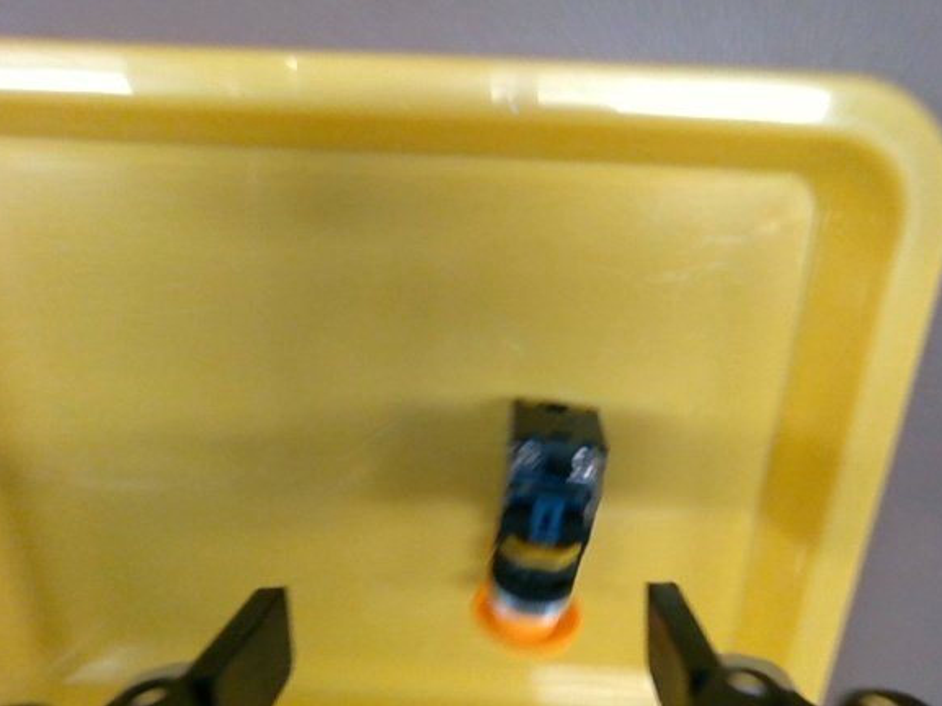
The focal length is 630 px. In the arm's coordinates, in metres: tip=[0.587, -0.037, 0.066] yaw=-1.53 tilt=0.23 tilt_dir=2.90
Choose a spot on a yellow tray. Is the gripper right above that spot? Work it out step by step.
Yellow tray: pixel (283, 277)
Going straight down, the gripper lands at: (489, 473)
Gap right in the picture ≈ -0.065 m
Gap up in the picture ≈ 0.072 m
Picture right, in the arm's axes = (cos(yaw), sin(yaw)) = (cos(-1.53), sin(-1.53)) = (0.041, -0.999)
Picture up, in the arm's axes = (-sin(yaw), cos(yaw)) = (0.999, 0.041)
Move = gap right × picture right + gap up × picture up = -0.065 × (0.041, -0.999) + 0.072 × (0.999, 0.041) = (0.069, 0.068) m
Goal = tip + move = (0.587, -0.037) + (0.069, 0.068) = (0.656, 0.031) m
Distance to move = √(0.069² + 0.068²) = 0.097 m
Lined up (within 0.02 m)? 0.097 ≥ 0.02, so no
